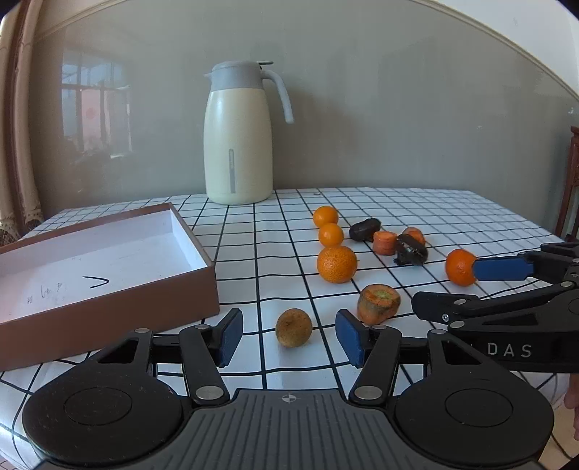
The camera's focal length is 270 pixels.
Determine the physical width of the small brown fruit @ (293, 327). Approximately 26 mm
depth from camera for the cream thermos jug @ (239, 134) Approximately 437 mm
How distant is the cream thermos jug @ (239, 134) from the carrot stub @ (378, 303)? Approximately 374 mm
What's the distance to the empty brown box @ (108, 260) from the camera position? Approximately 291 mm
